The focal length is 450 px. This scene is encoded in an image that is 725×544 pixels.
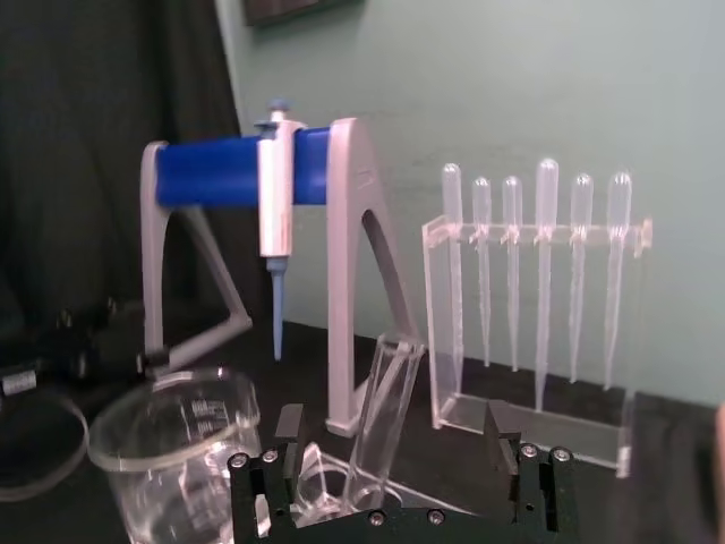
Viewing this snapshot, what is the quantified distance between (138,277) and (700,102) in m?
0.974

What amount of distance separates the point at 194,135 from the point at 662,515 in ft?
3.086

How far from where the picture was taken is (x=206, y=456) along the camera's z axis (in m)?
0.235

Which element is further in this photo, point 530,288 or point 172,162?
point 530,288

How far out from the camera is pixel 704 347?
0.666 m

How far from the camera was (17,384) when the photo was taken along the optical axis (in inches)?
14.02

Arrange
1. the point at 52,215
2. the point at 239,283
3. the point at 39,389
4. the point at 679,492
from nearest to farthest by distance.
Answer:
the point at 679,492
the point at 39,389
the point at 52,215
the point at 239,283

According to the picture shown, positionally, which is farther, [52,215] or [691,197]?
[52,215]

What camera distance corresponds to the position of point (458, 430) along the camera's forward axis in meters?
0.406

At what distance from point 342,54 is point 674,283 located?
26.45 inches

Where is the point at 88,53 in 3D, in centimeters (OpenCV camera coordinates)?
(-46.9, -37.7, 76.0)

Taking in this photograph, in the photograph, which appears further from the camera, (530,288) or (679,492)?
(530,288)

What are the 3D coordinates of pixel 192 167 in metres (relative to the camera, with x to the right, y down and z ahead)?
(-0.189, -0.118, 0.496)

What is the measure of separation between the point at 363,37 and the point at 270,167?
1.694ft

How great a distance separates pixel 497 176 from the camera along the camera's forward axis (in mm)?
744

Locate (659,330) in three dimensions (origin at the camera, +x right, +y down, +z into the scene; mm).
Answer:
(466, 90, 691)

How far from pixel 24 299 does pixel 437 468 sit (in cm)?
75.9

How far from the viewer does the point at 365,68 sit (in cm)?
80.5

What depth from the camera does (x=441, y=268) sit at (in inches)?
14.66

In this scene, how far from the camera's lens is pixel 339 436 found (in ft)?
1.368

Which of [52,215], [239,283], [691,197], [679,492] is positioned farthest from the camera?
[239,283]

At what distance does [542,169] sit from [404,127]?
533 millimetres

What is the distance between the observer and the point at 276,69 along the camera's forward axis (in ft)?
2.972
